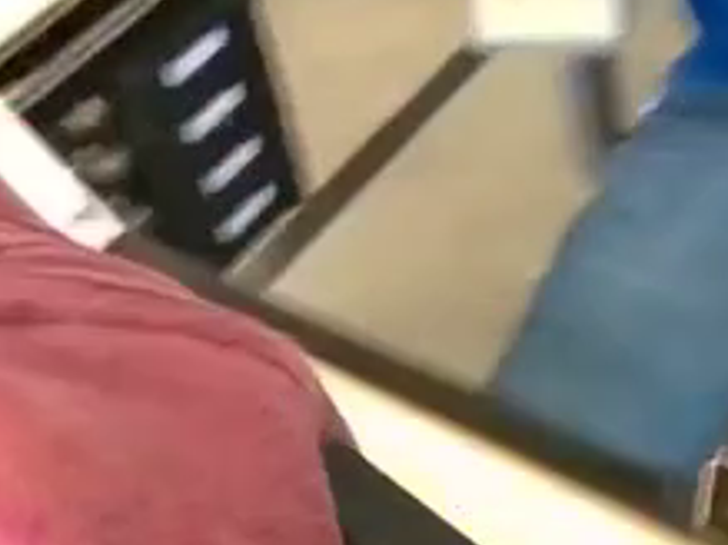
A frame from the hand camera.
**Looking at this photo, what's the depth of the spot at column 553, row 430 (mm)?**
397

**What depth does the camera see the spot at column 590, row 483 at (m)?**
0.378

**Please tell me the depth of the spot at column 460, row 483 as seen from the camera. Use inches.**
15.2

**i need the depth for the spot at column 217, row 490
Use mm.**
85

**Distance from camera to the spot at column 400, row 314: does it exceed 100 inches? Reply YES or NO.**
NO

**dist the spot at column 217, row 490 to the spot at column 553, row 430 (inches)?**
12.7

